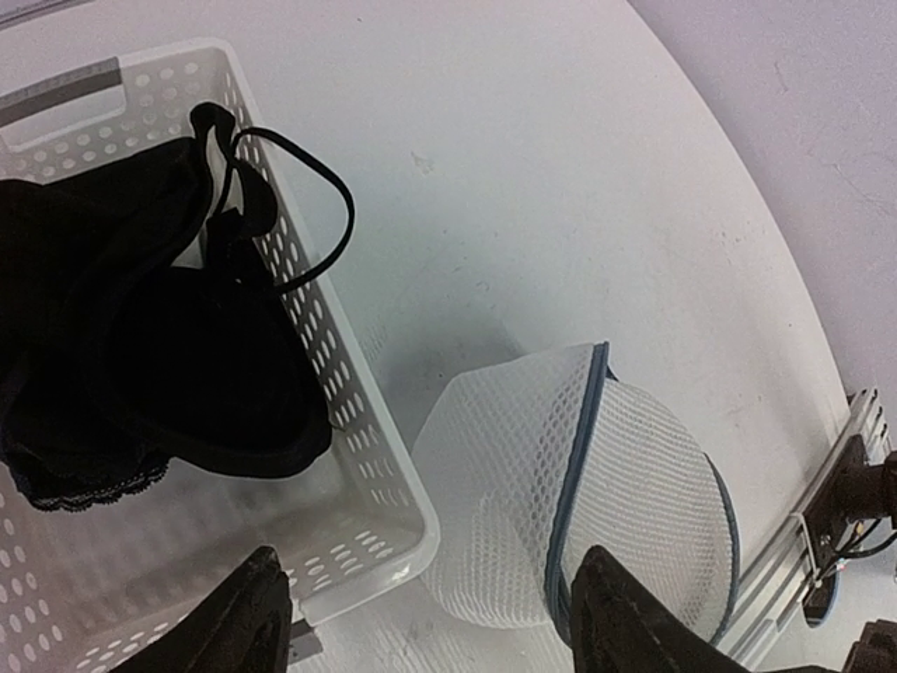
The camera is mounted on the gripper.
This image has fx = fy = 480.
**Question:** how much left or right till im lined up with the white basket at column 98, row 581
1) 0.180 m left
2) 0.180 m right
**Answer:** 1

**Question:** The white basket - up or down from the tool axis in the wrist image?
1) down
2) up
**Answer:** 1

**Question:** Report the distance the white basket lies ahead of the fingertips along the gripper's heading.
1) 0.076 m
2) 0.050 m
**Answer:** 2

